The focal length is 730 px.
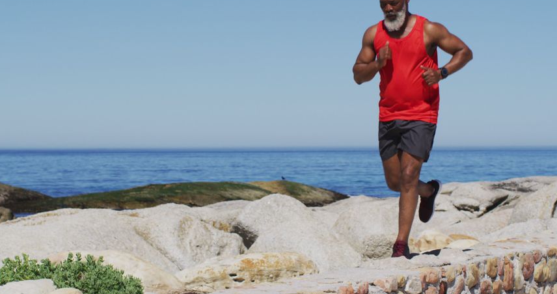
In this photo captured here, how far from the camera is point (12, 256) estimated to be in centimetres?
1055

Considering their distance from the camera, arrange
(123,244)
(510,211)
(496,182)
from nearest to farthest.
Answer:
(123,244), (510,211), (496,182)

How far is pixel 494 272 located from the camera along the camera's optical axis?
6772mm

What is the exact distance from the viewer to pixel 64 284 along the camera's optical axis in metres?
6.04

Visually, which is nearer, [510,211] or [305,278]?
[305,278]

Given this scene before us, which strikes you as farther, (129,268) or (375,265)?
(129,268)

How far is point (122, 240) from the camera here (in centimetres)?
1170

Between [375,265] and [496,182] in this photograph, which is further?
[496,182]

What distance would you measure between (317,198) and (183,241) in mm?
18954

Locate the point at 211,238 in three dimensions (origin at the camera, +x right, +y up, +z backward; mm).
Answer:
(-1109, -1504, -12028)

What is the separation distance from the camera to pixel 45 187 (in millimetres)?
56050

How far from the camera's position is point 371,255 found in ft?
37.4

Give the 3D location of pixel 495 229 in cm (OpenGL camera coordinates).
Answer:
(429, -164, -1466)

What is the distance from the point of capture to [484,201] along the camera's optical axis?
1861 cm

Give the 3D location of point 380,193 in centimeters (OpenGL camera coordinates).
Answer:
(649, -297, -4701)

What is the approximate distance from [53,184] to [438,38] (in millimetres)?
55729

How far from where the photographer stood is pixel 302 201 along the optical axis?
29629mm

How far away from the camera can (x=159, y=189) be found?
28.7 metres

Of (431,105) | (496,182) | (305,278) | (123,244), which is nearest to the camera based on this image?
(305,278)

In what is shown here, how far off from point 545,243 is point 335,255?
138 inches

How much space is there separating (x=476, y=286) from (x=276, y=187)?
24.5 m

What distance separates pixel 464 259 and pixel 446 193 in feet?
49.9

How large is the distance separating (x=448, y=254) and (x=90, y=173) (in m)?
70.8
